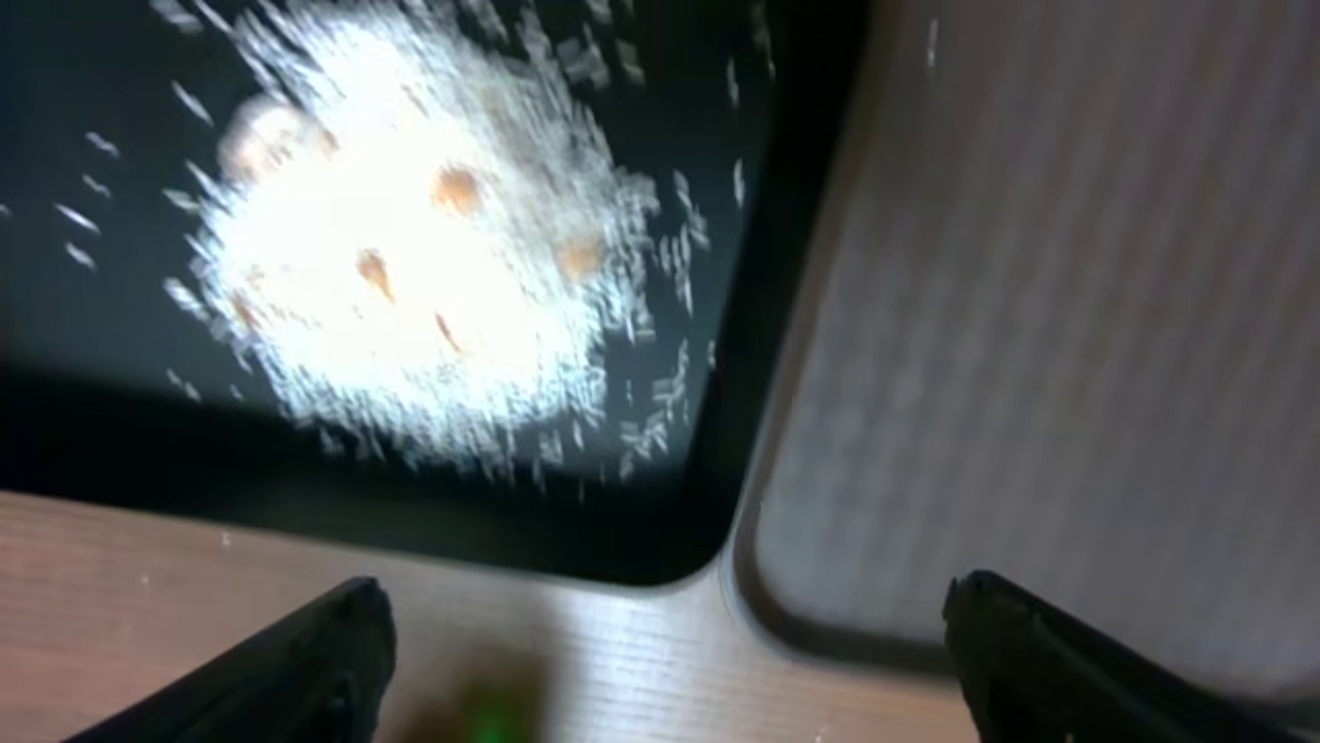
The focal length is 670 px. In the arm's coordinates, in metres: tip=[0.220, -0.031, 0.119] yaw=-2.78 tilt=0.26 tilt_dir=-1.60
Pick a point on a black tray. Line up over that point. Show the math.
Black tray: at (112, 442)
Spot straight below the gripper: (622, 390)
Gap right in the image ≈ -0.157 m
Gap up in the image ≈ -0.013 m
Image right, in the arm's axes = (cos(yaw), sin(yaw)) = (cos(-2.78), sin(-2.78)) = (-0.935, -0.354)
Image up, in the arm's axes = (-sin(yaw), cos(yaw)) = (0.354, -0.935)
Move = gap right * image right + gap up * image up = -0.157 * (-0.935, -0.354) + (-0.013) * (0.354, -0.935) = (0.142, 0.068) m
Target = tip + move = (0.220, -0.031) + (0.142, 0.068) = (0.362, 0.037) m
Length of the move = sqrt(0.142^2 + 0.068^2) = 0.157 m
Lined up to begin with (within 0.02 m)? 0.157 >= 0.02, so no
